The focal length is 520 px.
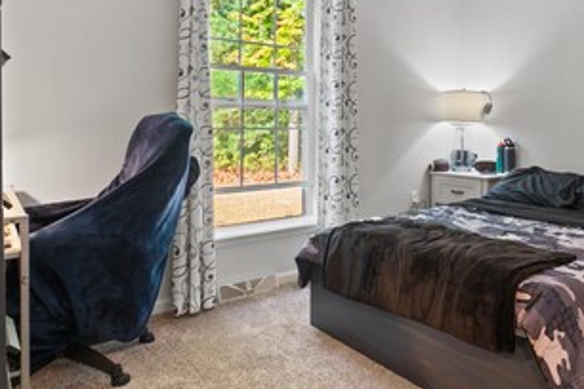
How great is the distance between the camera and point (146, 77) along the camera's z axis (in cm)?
329

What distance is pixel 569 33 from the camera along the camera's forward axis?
3640mm

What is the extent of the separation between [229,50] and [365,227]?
1.63m

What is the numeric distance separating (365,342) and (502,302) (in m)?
0.91

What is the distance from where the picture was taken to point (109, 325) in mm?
2609

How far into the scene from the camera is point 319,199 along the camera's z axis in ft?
13.0

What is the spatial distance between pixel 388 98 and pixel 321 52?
0.75 meters

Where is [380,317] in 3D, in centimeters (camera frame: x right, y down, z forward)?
(43, 55, 250)

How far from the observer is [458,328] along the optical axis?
6.59ft

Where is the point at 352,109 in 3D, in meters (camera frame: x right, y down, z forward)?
(0.46, -0.63, 3.84)

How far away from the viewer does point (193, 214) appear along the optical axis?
3.33 metres

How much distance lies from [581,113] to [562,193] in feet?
2.75

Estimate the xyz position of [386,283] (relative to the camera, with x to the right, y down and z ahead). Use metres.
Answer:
(0.44, 0.38, 2.38)

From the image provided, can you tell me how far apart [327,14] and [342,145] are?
97cm

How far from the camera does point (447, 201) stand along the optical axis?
4369mm

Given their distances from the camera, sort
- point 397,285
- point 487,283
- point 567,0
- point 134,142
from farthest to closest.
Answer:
point 567,0, point 134,142, point 397,285, point 487,283

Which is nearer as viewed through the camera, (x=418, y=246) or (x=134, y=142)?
(x=418, y=246)

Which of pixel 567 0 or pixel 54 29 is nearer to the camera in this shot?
pixel 54 29

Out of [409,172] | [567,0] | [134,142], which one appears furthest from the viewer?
[409,172]

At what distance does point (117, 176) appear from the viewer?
3.13 m

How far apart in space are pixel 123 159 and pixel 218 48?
91 centimetres

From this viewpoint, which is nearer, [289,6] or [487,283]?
[487,283]

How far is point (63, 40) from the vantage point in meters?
3.03
